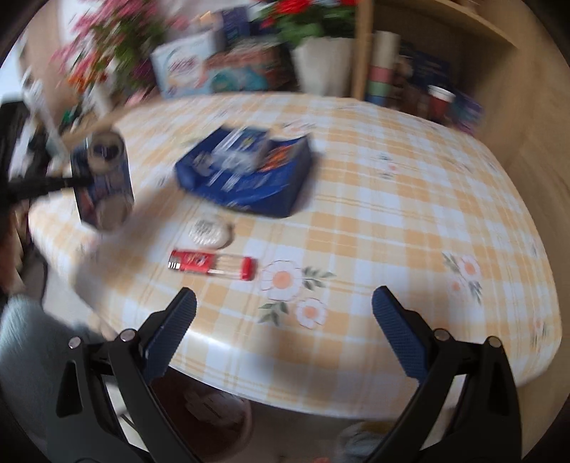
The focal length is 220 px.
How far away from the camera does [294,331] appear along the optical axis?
162 millimetres

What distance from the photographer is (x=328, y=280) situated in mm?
189

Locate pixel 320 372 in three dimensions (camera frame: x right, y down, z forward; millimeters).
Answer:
(27, 111, 141)

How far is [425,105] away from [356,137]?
355 millimetres

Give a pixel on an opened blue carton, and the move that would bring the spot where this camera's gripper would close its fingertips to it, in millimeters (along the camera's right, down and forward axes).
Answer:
(245, 175), offset (-48, -101, 126)

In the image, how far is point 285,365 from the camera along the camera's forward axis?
14.6 centimetres

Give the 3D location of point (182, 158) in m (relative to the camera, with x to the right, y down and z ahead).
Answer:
(-0.124, -0.085, 0.236)

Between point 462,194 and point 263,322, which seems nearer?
point 263,322

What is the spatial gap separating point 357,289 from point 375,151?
9.23 inches

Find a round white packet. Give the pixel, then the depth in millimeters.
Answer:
(210,232), 214 millimeters

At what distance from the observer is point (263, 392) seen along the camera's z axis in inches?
5.48

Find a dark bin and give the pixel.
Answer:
[203,420]

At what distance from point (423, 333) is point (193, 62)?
84.7 centimetres

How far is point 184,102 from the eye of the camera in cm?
52.1

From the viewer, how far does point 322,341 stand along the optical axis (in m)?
0.157

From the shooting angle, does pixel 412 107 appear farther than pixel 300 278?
Yes

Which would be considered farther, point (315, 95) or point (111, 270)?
point (315, 95)

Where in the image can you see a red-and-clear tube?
(213, 266)

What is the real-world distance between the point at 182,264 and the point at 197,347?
0.084 m

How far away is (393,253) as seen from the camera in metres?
0.203

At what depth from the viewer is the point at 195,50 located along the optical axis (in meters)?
0.498
